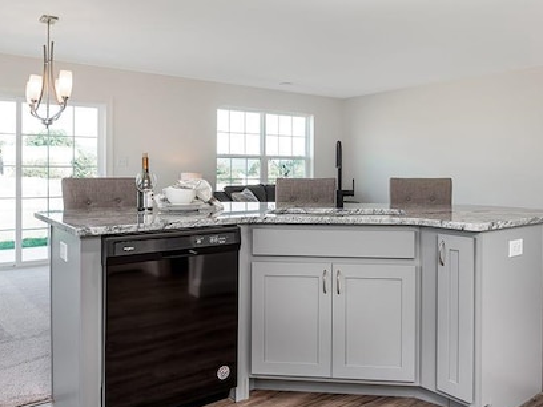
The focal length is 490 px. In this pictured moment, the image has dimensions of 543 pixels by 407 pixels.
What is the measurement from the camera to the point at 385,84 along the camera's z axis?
274 inches

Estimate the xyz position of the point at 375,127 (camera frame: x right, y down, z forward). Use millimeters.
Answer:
(1731, -1264, 7855)

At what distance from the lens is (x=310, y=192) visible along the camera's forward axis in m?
3.42

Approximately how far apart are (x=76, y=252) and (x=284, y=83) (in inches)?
216

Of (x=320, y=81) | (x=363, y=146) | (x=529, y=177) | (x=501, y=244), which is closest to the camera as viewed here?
(x=501, y=244)

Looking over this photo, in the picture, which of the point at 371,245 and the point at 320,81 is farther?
the point at 320,81

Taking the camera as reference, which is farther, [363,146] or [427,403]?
[363,146]

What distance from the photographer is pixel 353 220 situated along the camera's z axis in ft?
7.30

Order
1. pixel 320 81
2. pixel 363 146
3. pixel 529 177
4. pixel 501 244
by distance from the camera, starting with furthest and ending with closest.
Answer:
pixel 363 146
pixel 320 81
pixel 529 177
pixel 501 244

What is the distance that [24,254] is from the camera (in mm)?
6019

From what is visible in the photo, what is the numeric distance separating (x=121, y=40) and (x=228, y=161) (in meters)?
2.83

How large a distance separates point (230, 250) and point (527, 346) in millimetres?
1484

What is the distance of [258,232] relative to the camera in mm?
2346

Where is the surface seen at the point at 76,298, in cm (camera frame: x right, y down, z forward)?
(-75, 37, 203)

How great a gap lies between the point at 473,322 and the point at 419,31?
10.1 feet

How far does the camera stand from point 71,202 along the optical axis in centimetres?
306

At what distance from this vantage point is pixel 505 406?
2106mm

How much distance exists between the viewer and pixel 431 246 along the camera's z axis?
2.15m

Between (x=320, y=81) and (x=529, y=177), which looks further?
(x=320, y=81)

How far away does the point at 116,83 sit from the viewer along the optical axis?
631 cm

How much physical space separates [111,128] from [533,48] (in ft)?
16.2

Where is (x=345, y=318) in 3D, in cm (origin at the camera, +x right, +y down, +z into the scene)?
(35, 54, 229)

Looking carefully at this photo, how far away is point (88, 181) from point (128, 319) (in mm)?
1327
